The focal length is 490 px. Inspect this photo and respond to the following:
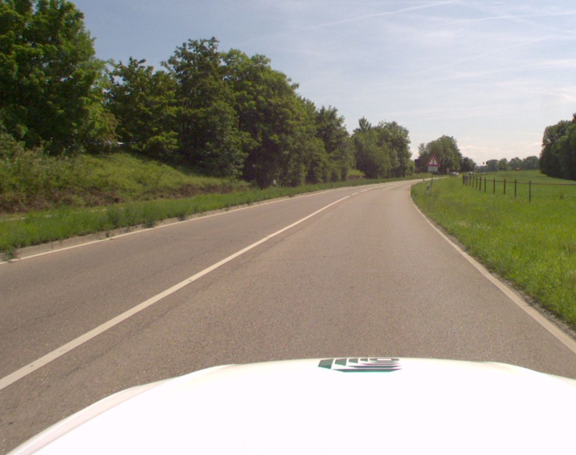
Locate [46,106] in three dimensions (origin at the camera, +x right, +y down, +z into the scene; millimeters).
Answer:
(-12038, -6157, 26337)

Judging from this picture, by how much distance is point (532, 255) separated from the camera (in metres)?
7.21

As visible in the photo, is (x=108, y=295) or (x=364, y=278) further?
(x=364, y=278)

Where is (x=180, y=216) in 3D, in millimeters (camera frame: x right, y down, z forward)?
(-3397, -416, 16945)

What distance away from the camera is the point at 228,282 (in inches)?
276

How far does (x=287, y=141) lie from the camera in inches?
1652

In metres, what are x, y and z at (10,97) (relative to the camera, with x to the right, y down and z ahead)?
(-12.48, -5.96, 23.98)

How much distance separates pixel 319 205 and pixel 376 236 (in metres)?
11.2

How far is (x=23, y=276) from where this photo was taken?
312 inches

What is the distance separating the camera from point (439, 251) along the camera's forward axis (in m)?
9.30

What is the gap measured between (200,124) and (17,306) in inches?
1242

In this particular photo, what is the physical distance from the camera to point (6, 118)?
23.5m

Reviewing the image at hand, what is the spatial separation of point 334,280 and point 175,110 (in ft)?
100

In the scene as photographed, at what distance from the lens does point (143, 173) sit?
89.2 ft

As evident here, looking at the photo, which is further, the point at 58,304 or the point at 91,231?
the point at 91,231

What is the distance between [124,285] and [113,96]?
29833mm

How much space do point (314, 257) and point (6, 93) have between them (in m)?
20.9

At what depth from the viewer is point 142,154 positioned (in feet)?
110

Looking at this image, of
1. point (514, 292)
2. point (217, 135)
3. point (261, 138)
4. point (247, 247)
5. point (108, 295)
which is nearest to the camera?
point (514, 292)

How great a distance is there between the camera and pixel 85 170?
70.0 feet

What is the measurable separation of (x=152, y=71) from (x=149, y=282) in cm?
2996

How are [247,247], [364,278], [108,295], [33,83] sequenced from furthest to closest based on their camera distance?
[33,83] > [247,247] > [364,278] > [108,295]

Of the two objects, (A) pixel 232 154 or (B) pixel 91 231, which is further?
(A) pixel 232 154
